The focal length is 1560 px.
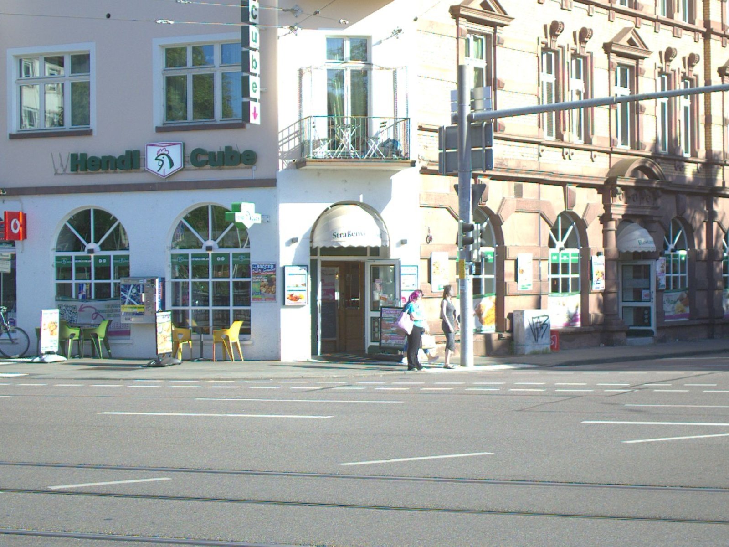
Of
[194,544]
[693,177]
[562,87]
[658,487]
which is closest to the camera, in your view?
[194,544]

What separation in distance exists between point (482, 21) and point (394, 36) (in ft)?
9.79

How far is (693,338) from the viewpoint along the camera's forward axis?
44339 millimetres

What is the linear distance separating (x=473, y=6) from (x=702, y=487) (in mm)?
25493

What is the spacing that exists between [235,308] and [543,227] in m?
8.33

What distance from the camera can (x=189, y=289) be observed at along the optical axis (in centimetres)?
3516

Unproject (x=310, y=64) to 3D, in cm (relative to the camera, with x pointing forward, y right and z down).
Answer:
(3345, -115, -445)

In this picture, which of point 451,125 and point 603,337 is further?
point 603,337

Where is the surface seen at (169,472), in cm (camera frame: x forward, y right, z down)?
(1215, -152, 154)

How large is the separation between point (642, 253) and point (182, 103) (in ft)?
48.4

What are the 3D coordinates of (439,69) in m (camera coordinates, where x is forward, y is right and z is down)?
(34.73, 1.67, -4.49)

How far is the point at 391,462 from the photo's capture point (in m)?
12.6

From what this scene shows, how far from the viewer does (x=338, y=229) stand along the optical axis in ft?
109

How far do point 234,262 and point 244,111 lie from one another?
11.0 feet

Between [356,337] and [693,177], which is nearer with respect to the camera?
[356,337]

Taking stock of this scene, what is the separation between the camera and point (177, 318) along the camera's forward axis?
32.2 m

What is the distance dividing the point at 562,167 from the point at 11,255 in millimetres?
14386

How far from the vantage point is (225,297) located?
34.4 meters

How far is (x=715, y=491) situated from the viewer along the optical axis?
11.0 meters

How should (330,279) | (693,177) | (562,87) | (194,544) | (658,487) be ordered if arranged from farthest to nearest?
1. (693,177)
2. (562,87)
3. (330,279)
4. (658,487)
5. (194,544)

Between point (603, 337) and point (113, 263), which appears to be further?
point (603, 337)

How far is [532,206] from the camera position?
37.5 meters

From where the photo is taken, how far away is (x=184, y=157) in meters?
34.5
